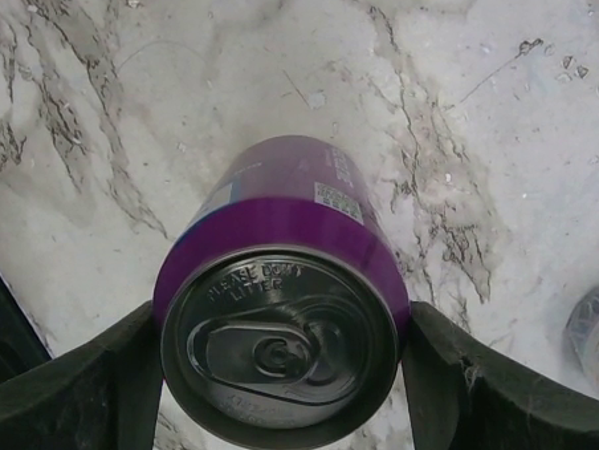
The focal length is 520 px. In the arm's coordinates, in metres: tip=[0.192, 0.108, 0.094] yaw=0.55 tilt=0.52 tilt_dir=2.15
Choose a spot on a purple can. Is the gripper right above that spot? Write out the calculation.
Purple can: pixel (278, 323)
Going straight down, the gripper lands at: (286, 309)
Gap right in the image ≈ -0.001 m
Gap up in the image ≈ 0.012 m, after correcting for the viewing angle (in raw pixels, the point is below the landing spot)
Image right, in the arm's axes = (cos(yaw), sin(yaw)) = (cos(0.55), sin(0.55)) = (0.853, 0.523)
Image up, in the arm's axes = (-sin(yaw), cos(yaw)) = (-0.523, 0.853)
Move = gap right · image right + gap up · image up = -0.001 · (0.853, 0.523) + 0.012 · (-0.523, 0.853) = (-0.007, 0.010) m
New position = tip + move = (0.192, 0.108) + (-0.007, 0.010) = (0.185, 0.118) m
Length of the move = √((-0.007)² + 0.010²) = 0.012 m
Lined up (within 0.02 m)? 0.012 < 0.02, so yes
